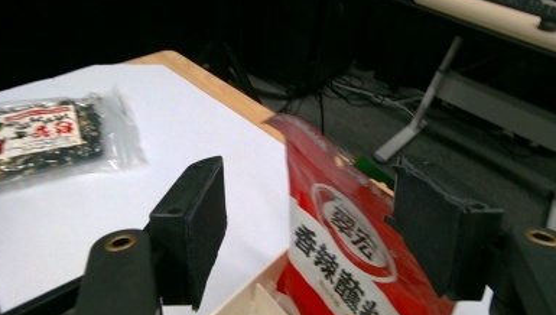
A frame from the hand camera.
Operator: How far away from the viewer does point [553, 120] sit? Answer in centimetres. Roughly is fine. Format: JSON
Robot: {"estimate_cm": 132}
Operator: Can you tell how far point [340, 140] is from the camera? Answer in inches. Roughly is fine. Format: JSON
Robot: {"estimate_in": 64}
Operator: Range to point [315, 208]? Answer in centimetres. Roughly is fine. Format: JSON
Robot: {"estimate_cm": 25}
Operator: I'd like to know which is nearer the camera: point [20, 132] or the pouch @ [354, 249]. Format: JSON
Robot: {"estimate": "pouch @ [354, 249]"}
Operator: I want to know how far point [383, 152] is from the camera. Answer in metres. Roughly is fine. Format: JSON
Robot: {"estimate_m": 1.56}
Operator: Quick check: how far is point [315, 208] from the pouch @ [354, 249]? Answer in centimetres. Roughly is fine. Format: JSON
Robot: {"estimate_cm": 4}
